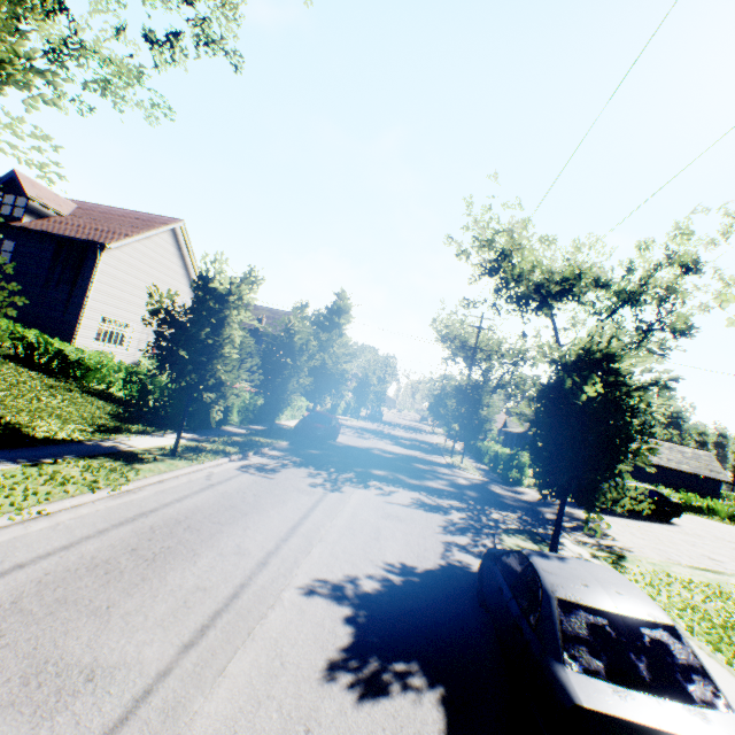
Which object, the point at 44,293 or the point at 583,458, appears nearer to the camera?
the point at 583,458

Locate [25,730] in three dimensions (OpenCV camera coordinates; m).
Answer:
(-2.78, 2.95, 2.99)

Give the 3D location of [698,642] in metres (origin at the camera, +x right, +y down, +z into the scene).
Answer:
(6.56, 5.44, 7.27)

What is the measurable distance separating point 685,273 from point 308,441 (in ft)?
89.0

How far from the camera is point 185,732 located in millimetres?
3281

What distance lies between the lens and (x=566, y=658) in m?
3.72

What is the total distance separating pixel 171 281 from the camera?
93.2 ft

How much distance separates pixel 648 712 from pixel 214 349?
454 inches

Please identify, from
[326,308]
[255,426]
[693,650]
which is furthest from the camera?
[326,308]

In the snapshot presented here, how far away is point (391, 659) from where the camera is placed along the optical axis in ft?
15.9

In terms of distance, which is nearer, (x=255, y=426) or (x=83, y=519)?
(x=83, y=519)

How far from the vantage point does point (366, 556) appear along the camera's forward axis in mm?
7770

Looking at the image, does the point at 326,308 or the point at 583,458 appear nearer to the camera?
the point at 583,458

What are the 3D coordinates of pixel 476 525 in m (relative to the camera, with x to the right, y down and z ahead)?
(3.56, 5.17, 12.04)

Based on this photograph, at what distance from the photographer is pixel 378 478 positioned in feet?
51.3

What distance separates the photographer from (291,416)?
90.8 feet

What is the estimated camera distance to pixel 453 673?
487 centimetres

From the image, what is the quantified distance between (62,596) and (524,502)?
18234mm

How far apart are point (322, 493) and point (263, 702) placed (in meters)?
7.79

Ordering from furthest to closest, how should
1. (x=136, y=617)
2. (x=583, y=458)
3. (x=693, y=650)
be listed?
(x=583, y=458), (x=136, y=617), (x=693, y=650)

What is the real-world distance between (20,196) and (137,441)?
23271 millimetres

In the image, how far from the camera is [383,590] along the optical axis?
653 cm

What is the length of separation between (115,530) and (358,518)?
5.65 meters
